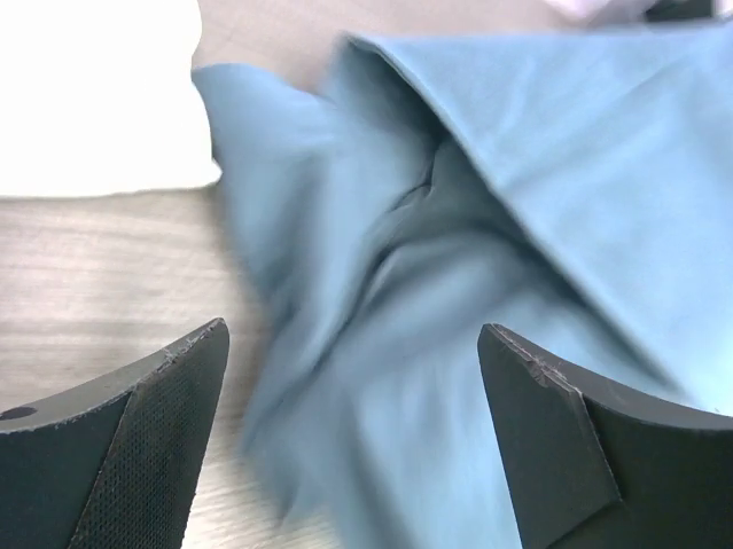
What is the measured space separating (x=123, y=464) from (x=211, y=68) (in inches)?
9.37

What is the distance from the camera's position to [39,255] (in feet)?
0.662

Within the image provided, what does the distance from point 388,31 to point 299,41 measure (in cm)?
10.4

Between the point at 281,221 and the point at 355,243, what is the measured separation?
42 mm

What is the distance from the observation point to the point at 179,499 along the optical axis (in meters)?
0.107

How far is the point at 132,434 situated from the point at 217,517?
0.539ft

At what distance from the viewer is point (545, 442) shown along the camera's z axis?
9.8 centimetres

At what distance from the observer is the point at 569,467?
87mm

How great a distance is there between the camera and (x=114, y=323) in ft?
0.700

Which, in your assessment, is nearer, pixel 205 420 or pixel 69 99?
pixel 205 420

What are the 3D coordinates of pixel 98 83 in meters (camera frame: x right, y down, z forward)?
(-0.140, -0.100, 0.234)

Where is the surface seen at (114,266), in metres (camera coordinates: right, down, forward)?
(-0.124, -0.004, 0.219)

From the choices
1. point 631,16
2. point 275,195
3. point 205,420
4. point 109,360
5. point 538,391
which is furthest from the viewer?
point 631,16

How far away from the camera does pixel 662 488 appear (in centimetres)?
6.1

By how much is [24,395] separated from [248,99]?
18.1 cm

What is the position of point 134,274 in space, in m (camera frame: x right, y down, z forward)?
(-0.116, 0.000, 0.224)

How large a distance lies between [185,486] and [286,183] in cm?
16.8

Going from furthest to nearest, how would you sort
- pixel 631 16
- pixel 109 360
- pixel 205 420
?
pixel 631 16 > pixel 109 360 > pixel 205 420

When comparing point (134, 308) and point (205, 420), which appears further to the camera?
point (134, 308)

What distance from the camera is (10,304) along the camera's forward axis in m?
0.191

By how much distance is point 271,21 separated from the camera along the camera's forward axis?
1.036 ft

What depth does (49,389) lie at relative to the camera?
0.632 ft

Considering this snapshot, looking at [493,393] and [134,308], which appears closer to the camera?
[493,393]
